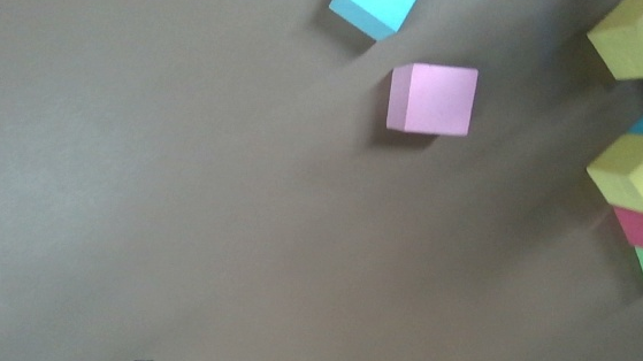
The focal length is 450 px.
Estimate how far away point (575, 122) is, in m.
0.498
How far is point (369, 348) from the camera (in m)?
0.532
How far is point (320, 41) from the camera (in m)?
0.439
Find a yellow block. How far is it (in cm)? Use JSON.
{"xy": [635, 174], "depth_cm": 45.4}
